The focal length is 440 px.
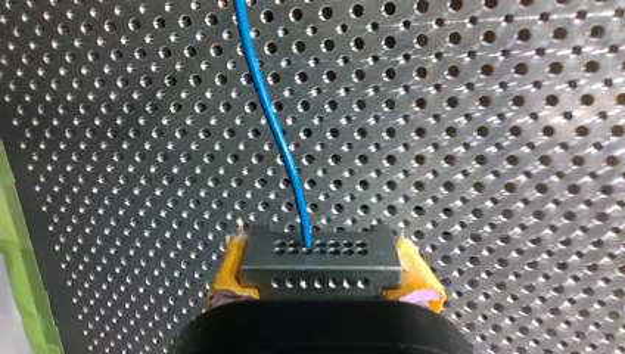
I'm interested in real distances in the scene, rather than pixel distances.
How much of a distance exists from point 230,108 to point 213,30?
5.5 centimetres

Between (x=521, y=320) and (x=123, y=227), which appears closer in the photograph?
(x=521, y=320)

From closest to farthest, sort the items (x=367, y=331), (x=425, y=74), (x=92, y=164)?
(x=367, y=331) → (x=425, y=74) → (x=92, y=164)

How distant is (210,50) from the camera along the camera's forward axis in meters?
0.314

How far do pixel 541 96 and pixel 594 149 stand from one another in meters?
0.050

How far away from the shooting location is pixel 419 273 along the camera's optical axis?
0.126 m

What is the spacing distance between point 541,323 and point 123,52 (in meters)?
0.377

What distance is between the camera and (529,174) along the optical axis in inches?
11.93

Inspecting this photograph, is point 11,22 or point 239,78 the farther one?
point 11,22

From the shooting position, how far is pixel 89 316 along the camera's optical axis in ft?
1.464

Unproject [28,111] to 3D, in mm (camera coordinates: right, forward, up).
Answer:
(-235, 367, 64)

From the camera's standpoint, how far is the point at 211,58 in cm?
31.6

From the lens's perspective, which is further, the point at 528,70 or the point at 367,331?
the point at 528,70

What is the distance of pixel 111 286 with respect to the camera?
424mm

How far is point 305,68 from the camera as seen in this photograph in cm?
30.4

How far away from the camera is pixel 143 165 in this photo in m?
0.364

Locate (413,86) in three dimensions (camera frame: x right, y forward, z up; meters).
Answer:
(0.066, 0.294, 0.068)

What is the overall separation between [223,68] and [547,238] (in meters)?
0.260

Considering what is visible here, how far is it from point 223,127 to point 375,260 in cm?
24.0

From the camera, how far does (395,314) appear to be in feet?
0.286

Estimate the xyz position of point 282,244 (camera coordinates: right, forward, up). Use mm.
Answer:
(-9, 129, -16)

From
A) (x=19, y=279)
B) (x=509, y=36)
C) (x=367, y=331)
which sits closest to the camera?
(x=367, y=331)

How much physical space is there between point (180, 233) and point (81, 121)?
0.393 ft
